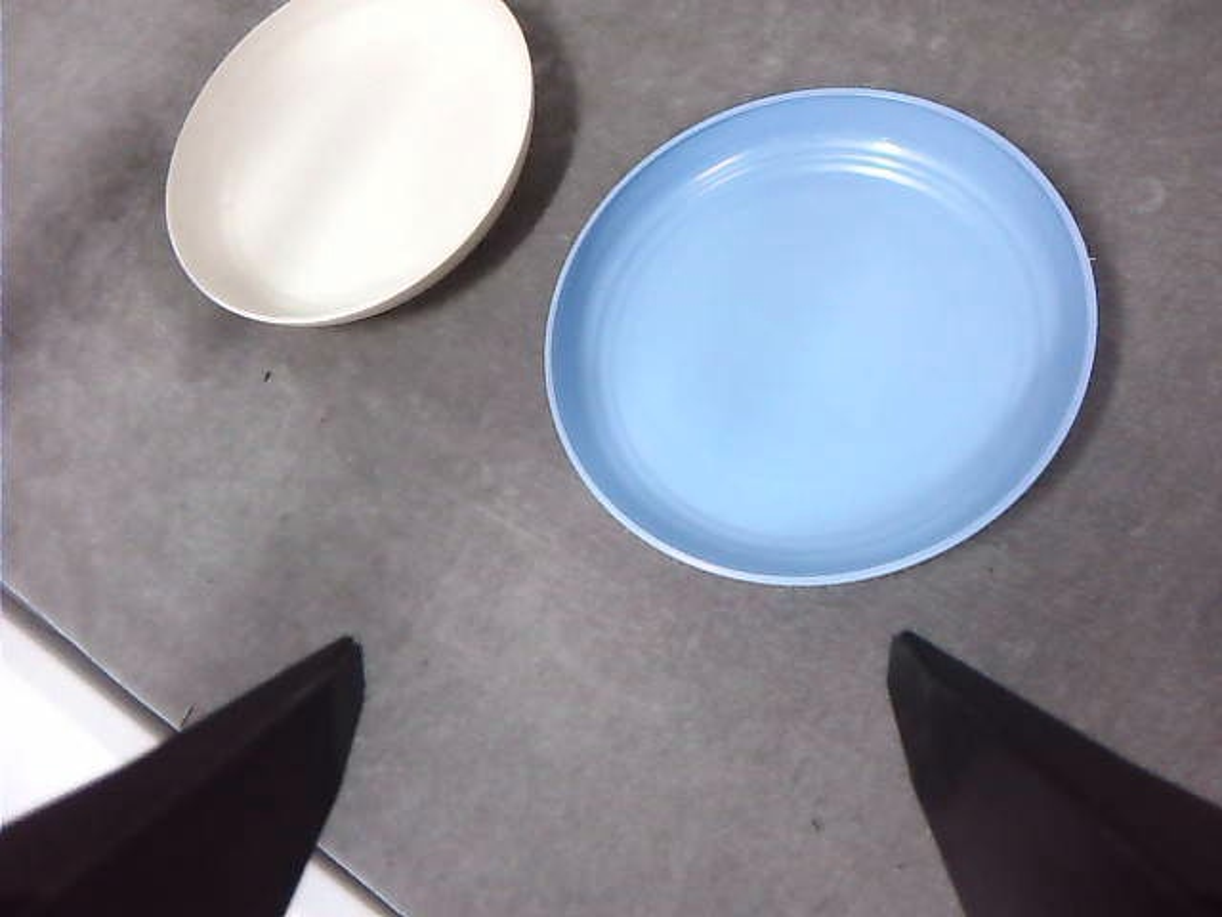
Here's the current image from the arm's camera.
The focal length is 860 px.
Operator: Teleop here, how wide is the blue plate seen at (821, 325) so I can set the jaws in cm?
Robot: Probably around 19.7 cm.
